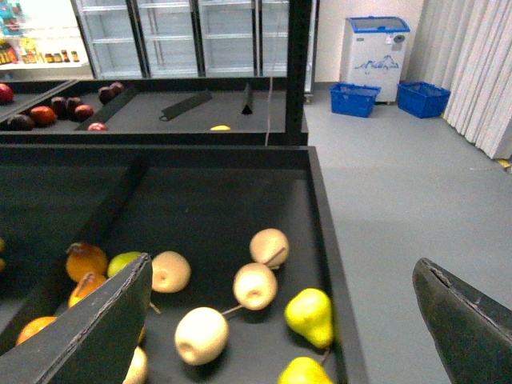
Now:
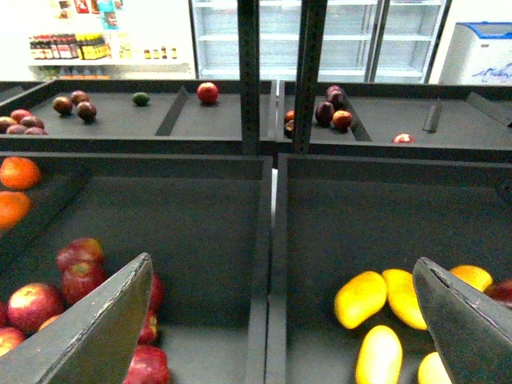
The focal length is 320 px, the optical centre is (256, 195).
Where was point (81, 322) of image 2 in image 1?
on the gripper
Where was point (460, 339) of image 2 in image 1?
on the gripper
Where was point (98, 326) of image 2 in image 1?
on the gripper
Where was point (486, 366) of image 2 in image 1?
on the gripper
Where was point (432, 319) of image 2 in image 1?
on the gripper
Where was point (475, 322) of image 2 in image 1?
on the gripper
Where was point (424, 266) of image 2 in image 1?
on the gripper
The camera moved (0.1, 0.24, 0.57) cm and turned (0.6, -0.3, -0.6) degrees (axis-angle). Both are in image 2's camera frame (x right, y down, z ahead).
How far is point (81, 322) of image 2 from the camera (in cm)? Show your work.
In image 1: it moves with the camera, so can't triangulate
Estimated depth ≈ 6.9 cm
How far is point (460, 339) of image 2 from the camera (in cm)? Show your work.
In image 1: it moves with the camera, so can't triangulate
Estimated depth ≈ 8.1 cm
